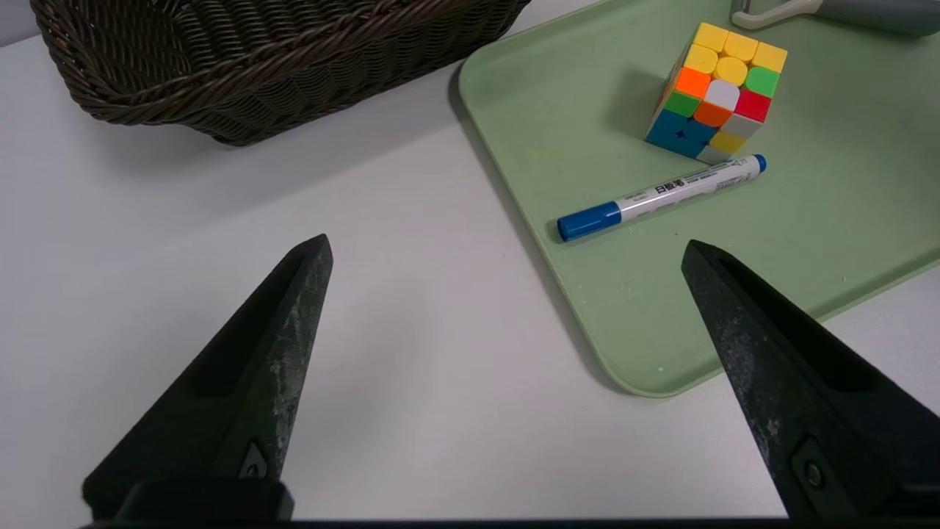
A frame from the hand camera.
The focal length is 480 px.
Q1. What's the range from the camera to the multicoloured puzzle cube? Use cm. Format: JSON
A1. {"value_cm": 27.5}

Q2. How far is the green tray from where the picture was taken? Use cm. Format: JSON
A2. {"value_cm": 30.9}

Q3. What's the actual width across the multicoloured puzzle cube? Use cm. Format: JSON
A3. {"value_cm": 5.9}

